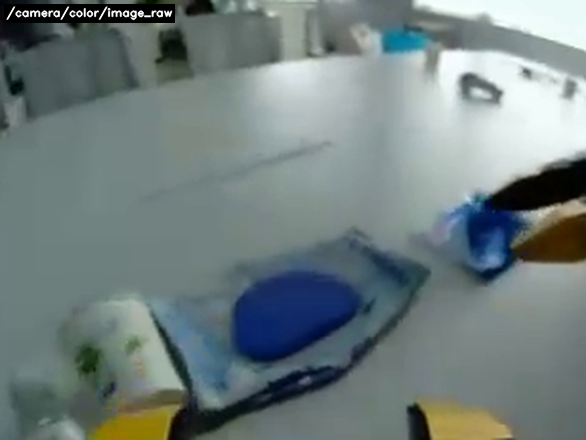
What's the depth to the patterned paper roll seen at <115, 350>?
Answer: around 21.9 cm
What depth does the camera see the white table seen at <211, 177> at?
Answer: around 53.8 cm
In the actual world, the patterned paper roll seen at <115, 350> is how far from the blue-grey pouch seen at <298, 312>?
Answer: around 14.5 cm
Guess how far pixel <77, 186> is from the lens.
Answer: around 52.7 cm
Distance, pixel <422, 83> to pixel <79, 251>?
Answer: around 93.6 cm
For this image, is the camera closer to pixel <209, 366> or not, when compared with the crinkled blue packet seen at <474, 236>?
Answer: yes
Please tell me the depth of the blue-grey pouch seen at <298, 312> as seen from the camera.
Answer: around 31.1 cm
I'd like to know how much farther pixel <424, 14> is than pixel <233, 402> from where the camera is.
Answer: around 226.2 cm
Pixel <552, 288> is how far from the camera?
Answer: around 34.2 cm
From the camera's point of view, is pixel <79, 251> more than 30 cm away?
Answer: yes
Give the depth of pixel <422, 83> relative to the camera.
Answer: around 101.1 cm
